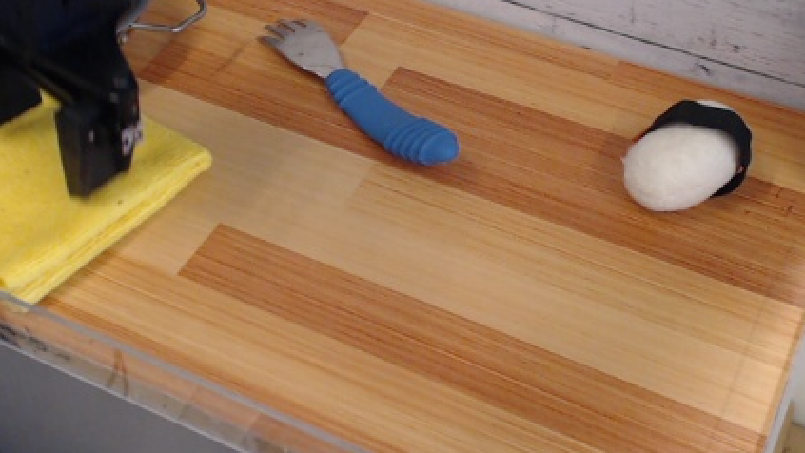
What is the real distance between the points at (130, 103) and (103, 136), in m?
0.02
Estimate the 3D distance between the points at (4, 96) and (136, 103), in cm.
7.6
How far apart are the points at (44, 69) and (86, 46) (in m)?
0.03
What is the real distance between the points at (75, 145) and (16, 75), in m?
0.07
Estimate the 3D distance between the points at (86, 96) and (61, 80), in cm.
2.0
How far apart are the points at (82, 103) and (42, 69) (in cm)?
2.9
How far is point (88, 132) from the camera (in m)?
0.42
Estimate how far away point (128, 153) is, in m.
0.46
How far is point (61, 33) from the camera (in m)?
0.42
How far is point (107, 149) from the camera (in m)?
0.45
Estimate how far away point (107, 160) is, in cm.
45.7
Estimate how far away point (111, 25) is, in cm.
43.3
